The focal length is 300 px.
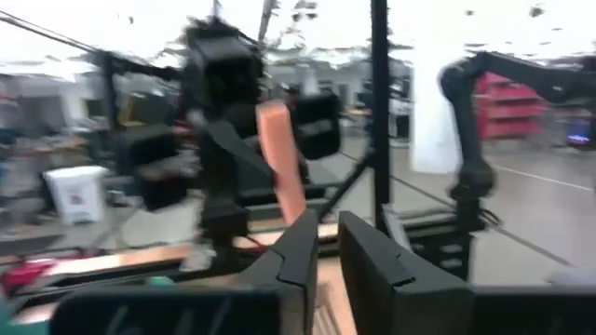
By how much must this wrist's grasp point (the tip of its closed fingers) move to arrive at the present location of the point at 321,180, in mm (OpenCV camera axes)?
(66, 20, 984)

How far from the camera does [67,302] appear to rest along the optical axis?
0.034 metres

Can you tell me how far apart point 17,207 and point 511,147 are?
715.9cm

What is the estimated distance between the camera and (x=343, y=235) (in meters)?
0.096

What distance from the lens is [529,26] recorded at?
3.927 m

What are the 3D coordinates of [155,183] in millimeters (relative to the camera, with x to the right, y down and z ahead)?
(-114, 11, 236)

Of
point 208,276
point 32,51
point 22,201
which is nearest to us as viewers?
point 208,276

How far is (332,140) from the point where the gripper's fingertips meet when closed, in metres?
0.188

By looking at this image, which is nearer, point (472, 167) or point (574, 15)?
point (472, 167)

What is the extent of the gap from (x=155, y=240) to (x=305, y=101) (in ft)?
9.814

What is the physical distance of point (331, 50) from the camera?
4.771m

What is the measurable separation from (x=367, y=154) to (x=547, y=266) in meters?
2.274

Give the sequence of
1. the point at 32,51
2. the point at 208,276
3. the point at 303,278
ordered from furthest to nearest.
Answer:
the point at 32,51 > the point at 208,276 > the point at 303,278

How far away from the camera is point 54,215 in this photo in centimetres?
352.9

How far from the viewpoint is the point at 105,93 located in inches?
37.22

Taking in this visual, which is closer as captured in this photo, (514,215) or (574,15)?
(514,215)

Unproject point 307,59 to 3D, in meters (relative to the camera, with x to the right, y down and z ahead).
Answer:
(0.114, -1.777, 4.805)

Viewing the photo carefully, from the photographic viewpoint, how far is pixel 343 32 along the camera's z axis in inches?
184.99

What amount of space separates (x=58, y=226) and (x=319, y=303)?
3.873m

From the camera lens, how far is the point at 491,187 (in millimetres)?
714

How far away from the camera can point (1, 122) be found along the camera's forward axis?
401.9 centimetres

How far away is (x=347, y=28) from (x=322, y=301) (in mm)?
4881

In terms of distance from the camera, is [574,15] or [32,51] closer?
[574,15]

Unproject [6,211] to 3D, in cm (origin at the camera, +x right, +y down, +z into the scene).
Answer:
(-349.5, 49.1, 354.3)

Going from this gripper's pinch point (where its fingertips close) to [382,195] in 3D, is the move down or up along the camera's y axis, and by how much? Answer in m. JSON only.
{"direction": "down", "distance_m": 0.038}

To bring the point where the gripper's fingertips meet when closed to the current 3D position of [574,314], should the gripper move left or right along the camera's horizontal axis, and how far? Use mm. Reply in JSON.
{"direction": "right", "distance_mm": 22}

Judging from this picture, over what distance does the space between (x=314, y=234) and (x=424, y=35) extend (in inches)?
188.02
